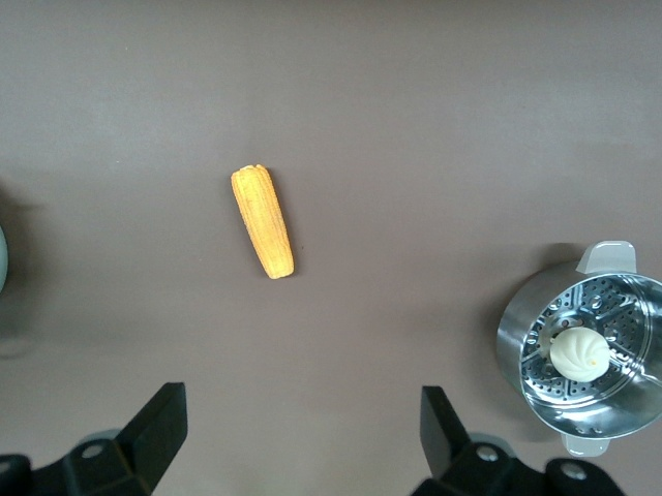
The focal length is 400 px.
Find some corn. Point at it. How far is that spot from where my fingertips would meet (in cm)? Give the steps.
Where the fingertips would meet: at (307, 395), depth ≈ 16.4 cm
Corn: at (251, 181), depth ≈ 51.2 cm
Forward = object depth - fingertip depth = 51.2 - 16.4 = 34.8 cm
Right of the fingertips ≈ -9.4 cm
Down from the fingertips ≈ -14.7 cm
Total distance = √(forward² + right² + down²) = √(34.8² + (-9.4)² + (-14.7)²) = 38.9 cm
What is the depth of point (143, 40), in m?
0.519
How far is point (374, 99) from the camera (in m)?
0.536
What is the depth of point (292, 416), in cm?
62.2
